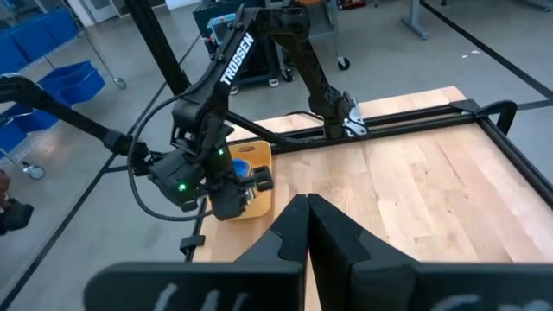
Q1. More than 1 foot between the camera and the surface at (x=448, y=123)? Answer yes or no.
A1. yes

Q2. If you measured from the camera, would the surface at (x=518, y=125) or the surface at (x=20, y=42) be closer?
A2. the surface at (x=518, y=125)

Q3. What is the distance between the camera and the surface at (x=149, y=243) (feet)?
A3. 6 feet

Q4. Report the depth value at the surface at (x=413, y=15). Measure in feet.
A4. 10 feet

